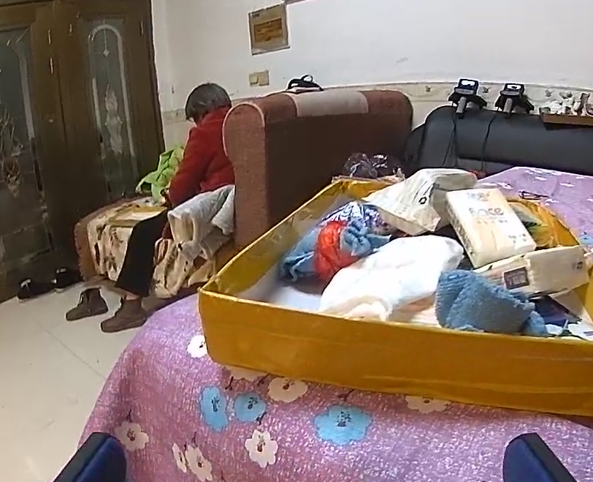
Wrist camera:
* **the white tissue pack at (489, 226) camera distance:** 0.296m
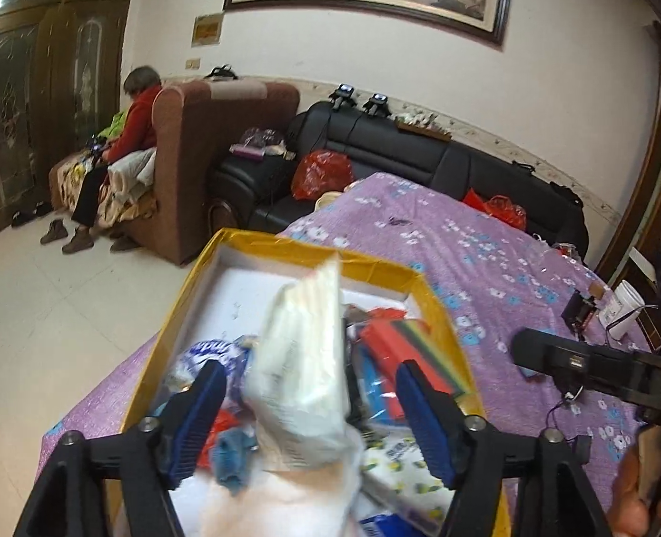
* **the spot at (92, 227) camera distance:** 1.400m
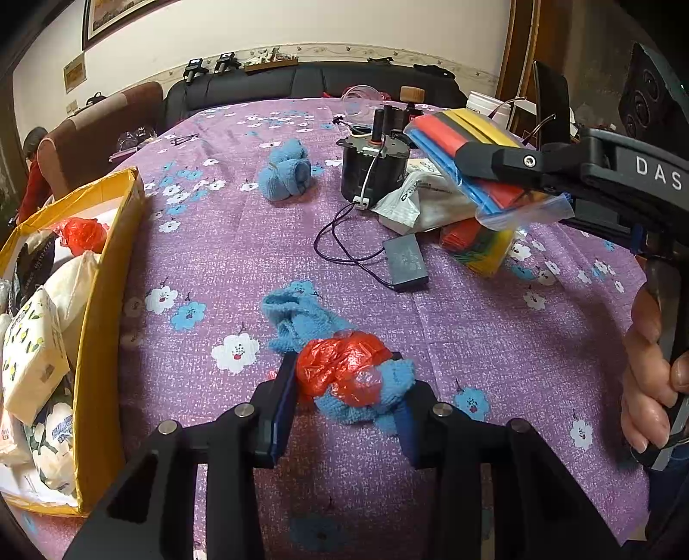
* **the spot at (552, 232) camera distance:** 0.238m
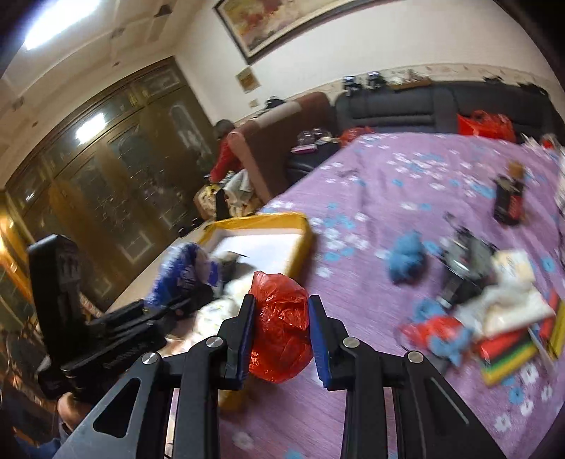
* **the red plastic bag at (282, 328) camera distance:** 0.109m
